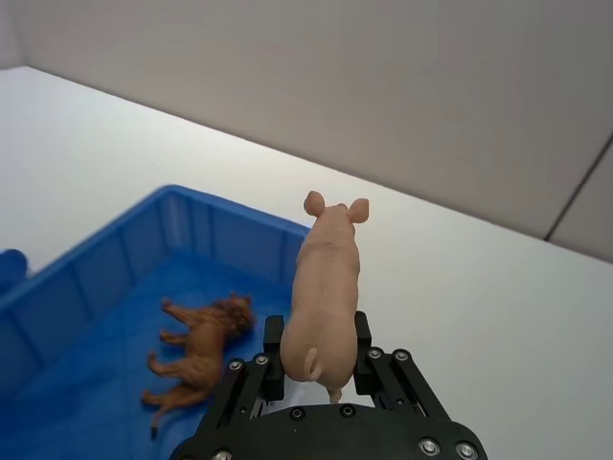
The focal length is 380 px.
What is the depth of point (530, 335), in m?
0.351
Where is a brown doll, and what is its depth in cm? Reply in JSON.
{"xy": [320, 339], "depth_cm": 14.6}
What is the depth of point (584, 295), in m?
0.403
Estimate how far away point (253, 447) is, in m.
0.100
